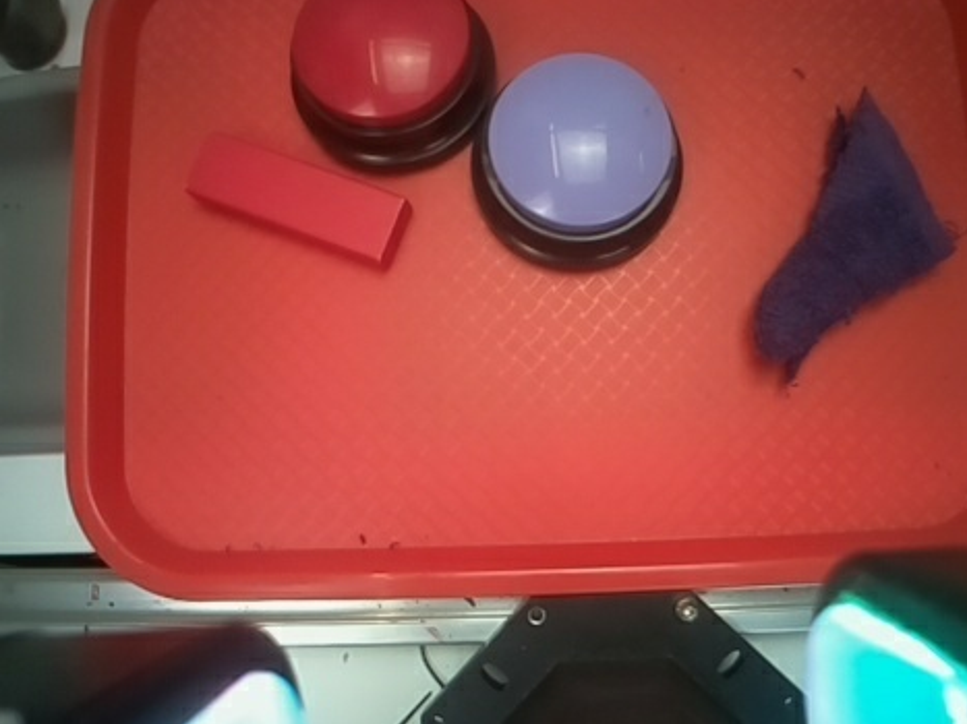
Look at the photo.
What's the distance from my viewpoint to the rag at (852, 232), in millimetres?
281 mm
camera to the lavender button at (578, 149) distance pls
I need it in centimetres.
26.2 cm
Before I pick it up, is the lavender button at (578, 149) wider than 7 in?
no
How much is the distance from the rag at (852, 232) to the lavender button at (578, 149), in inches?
4.7 in
